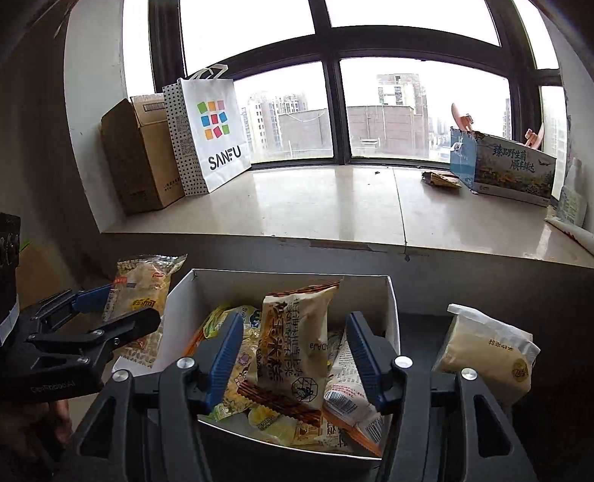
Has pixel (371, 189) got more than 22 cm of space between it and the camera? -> yes
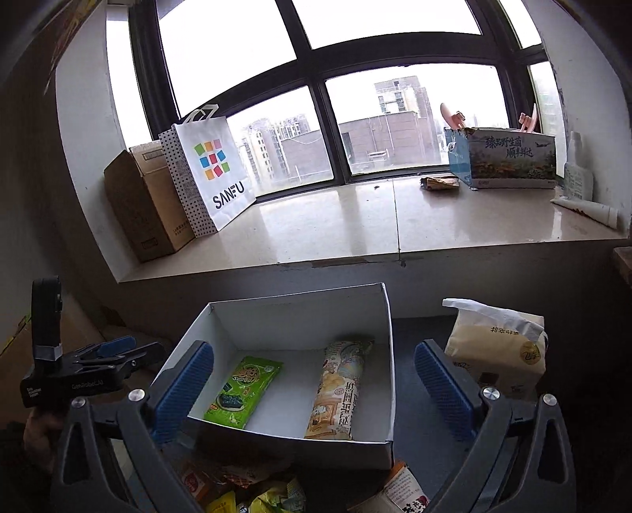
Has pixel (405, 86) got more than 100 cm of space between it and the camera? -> no
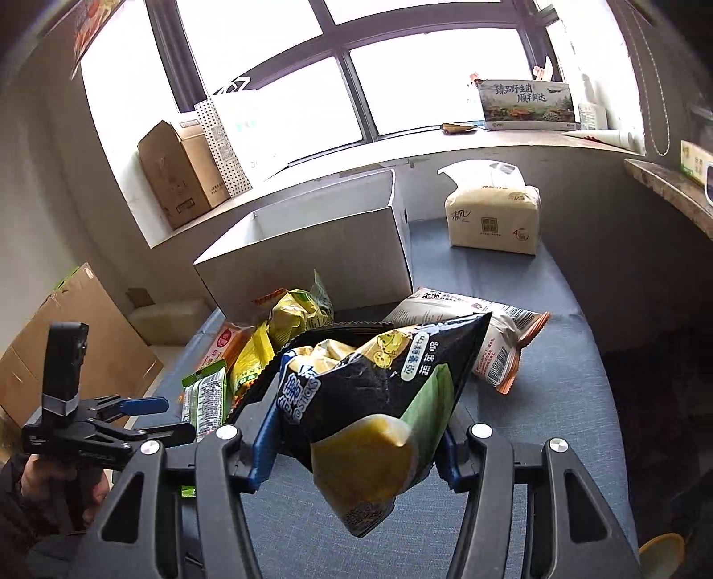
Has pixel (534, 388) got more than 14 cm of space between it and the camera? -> yes
